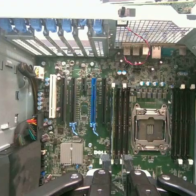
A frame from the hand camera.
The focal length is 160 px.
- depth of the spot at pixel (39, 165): 31.1 cm.
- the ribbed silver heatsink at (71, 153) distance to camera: 33.0 cm.
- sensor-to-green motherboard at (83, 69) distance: 33.8 cm.
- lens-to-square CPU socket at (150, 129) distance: 32.3 cm.
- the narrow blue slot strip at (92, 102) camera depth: 32.6 cm.
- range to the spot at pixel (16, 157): 23.8 cm.
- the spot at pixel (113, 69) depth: 33.3 cm.
